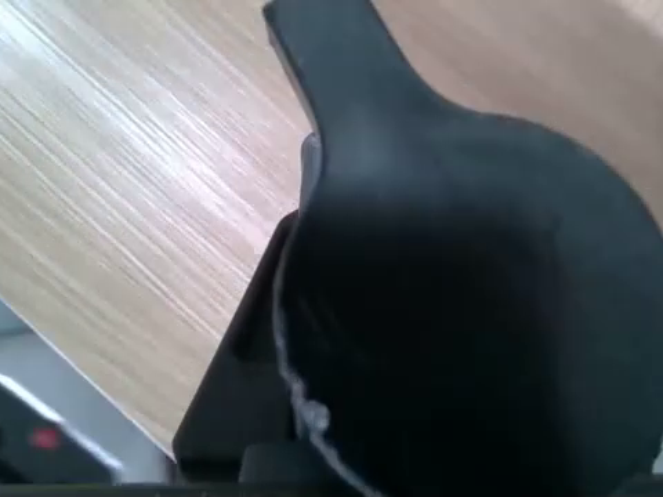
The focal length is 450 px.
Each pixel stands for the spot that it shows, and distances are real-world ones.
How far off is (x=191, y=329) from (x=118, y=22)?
0.225 m

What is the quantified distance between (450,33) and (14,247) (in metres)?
0.336

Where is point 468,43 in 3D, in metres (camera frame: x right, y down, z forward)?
(0.107, -0.159, 0.344)

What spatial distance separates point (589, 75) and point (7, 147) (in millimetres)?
418

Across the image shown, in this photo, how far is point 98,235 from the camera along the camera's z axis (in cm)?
27.6

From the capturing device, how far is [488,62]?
0.341 metres

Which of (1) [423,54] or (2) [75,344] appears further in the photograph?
(1) [423,54]

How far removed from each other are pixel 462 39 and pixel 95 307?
0.320 metres

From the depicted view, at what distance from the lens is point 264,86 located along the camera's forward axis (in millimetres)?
315

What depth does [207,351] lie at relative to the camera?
0.866 feet

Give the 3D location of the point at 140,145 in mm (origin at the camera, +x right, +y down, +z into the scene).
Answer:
(-124, -67, 295)

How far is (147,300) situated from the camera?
26.9 centimetres

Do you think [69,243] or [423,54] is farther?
[423,54]

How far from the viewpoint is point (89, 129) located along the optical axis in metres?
0.294

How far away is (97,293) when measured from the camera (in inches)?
10.52

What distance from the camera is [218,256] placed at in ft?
0.917

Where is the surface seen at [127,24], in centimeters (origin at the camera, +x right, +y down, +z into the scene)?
(-14.4, -15.9, 31.9)

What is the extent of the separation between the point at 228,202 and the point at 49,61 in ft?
0.522

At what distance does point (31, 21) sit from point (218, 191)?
0.183m

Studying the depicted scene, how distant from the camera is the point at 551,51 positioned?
13.78 inches
